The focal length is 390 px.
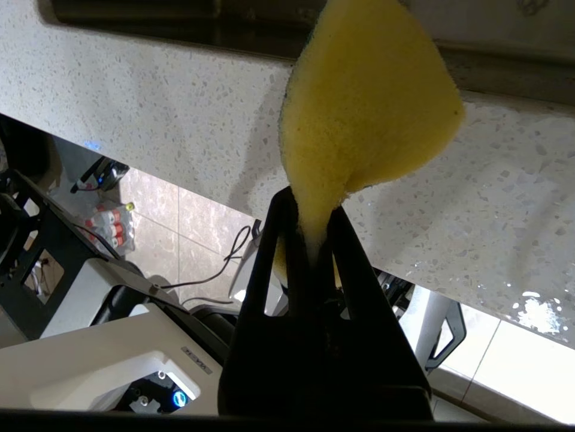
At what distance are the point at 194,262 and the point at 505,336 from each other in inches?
47.21

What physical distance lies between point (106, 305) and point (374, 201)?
0.36 metres

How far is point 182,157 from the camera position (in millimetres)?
284

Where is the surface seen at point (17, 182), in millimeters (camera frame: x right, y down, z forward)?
(-377, -47, 518)

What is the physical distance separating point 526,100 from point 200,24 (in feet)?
1.22

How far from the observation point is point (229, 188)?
0.883ft

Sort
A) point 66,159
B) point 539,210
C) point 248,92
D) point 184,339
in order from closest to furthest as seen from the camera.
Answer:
point 539,210 → point 248,92 → point 184,339 → point 66,159

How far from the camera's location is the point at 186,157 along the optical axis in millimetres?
282

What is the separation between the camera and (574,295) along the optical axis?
0.582 ft

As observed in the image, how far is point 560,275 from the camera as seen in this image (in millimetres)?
178

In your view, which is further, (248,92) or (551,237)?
(248,92)

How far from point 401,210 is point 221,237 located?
4.670ft

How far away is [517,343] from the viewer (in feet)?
3.47

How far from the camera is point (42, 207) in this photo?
498 millimetres

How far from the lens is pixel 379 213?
0.706 feet

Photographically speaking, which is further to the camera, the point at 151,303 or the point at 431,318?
the point at 431,318

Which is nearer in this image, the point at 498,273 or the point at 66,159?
the point at 498,273

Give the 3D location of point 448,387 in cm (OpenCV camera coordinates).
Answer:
(48.7, 52.0, 118.8)

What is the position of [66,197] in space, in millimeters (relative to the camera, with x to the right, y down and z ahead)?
(-1147, -98, 1945)

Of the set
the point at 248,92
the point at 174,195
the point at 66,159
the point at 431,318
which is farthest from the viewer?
the point at 66,159

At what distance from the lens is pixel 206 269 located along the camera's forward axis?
66.35 inches

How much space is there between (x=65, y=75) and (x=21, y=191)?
0.865ft

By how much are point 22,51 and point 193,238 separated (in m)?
1.36
